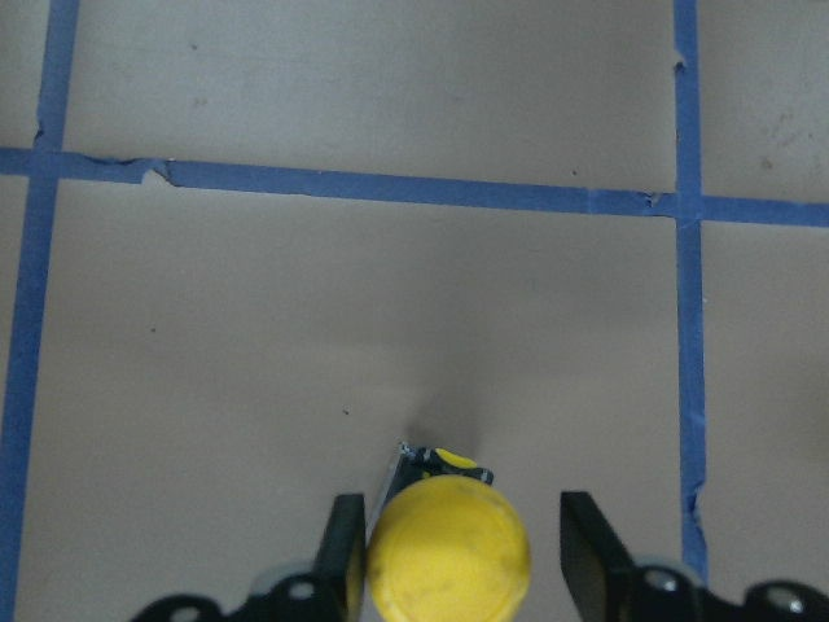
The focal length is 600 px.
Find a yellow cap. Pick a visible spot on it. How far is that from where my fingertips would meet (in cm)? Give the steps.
Where the fingertips would meet: at (461, 528), depth: about 16.0 cm
Yellow cap: at (450, 544), depth: about 14.1 cm
Forward = object depth - fingertip depth = 14.1 - 16.0 = -1.9 cm
Right of the fingertips: about -0.4 cm
Down from the fingertips: about -0.3 cm
Distance = sqrt(forward^2 + right^2 + down^2) = sqrt((-1.9)^2 + (-0.4)^2 + (-0.3)^2) = 2.0 cm
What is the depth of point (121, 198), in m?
0.217
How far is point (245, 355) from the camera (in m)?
0.215
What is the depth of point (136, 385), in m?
0.210
